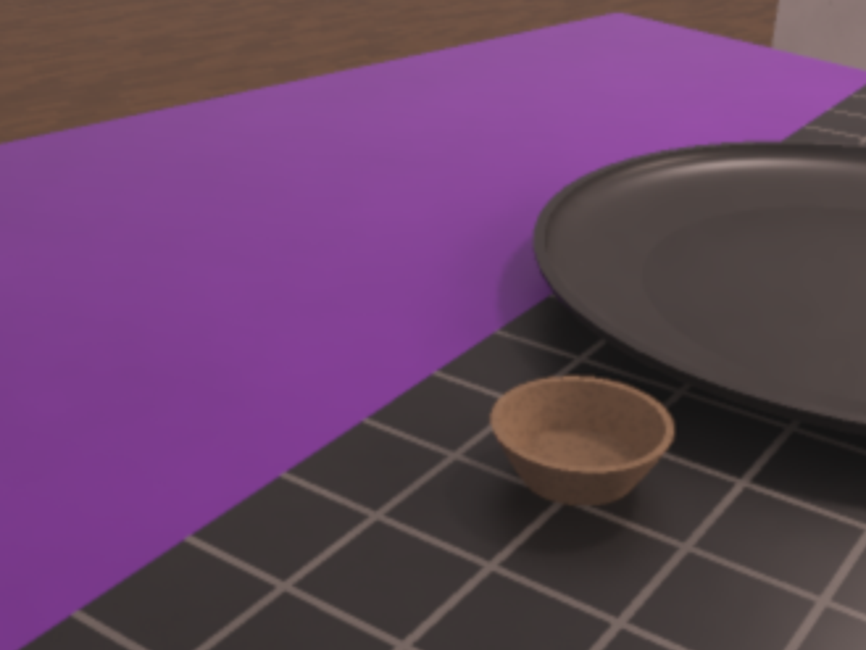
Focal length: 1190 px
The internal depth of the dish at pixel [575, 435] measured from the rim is 13 millimeters.
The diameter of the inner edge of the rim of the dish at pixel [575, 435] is 46 millimeters.
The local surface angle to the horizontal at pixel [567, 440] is 2°.
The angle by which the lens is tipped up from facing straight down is 63°.
